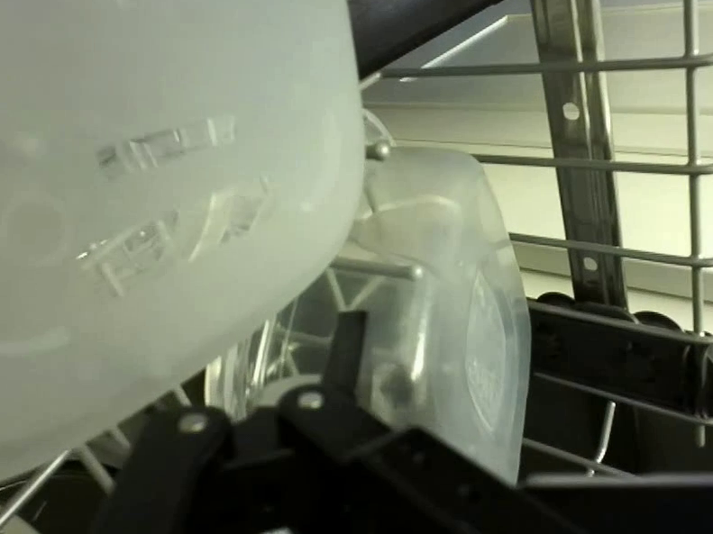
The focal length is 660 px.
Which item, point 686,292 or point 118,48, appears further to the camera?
point 686,292

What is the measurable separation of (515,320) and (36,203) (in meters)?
0.231

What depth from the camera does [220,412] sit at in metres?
0.114

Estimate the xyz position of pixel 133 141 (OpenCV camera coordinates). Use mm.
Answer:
(-37, -21, 118)

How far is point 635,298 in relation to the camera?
0.371 meters

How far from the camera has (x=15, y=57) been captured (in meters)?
0.103

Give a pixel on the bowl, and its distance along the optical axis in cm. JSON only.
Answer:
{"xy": [452, 316], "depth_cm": 22.5}

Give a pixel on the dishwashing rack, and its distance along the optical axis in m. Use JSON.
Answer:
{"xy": [692, 167], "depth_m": 0.245}

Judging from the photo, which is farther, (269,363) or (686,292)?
(686,292)

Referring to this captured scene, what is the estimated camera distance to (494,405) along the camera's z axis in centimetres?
26.0

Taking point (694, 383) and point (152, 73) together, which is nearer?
point (152, 73)

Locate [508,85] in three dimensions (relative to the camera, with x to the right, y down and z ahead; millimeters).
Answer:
(157, -187, 671)

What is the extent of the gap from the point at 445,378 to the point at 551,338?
0.144 meters

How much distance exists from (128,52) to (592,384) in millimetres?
291

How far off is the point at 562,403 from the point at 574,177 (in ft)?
0.455

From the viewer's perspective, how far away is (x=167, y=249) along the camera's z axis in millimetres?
122

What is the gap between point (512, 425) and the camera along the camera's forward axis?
277 mm

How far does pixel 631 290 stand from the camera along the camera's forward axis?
375mm

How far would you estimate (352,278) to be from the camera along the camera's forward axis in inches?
8.74
